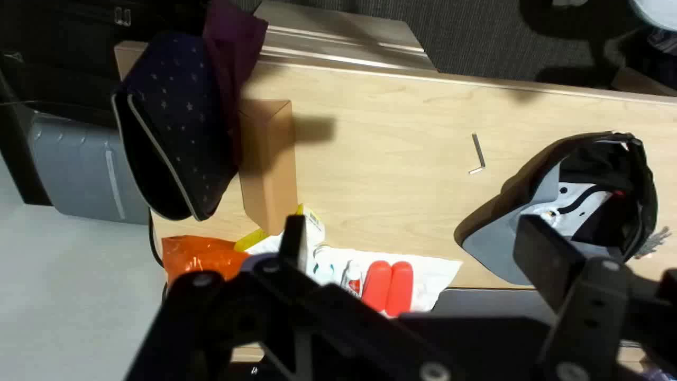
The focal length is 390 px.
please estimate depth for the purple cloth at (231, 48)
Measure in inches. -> About 16.1 inches
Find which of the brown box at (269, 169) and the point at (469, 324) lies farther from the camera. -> The brown box at (269, 169)
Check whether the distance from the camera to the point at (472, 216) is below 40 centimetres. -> No
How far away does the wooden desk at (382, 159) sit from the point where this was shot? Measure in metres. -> About 0.507 metres
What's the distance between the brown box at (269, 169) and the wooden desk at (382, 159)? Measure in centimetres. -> About 14.7 centimetres
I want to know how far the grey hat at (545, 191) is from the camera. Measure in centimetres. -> About 48.9 centimetres
